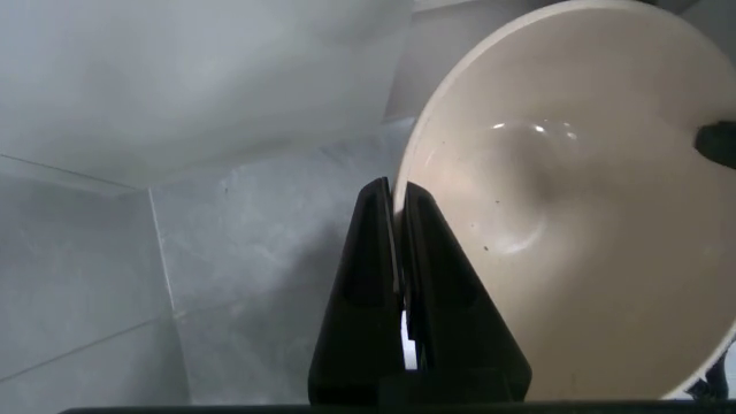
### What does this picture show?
A black gripper holds the rim of a pale beige, round dish above a grey tiled surface.

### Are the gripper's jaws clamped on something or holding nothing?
Clamped on something

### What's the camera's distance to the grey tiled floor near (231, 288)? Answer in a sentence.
Its depth is about 67.2 cm.

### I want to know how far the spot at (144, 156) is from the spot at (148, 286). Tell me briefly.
approx 27.6 cm

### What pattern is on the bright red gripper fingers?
The gripper fingers are plain black, not red.

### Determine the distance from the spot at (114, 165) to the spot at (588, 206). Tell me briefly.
Roughly 47.9 cm in a straight line.

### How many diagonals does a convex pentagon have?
Five

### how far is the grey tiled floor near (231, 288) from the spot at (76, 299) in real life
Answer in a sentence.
I get 25.0 cm.

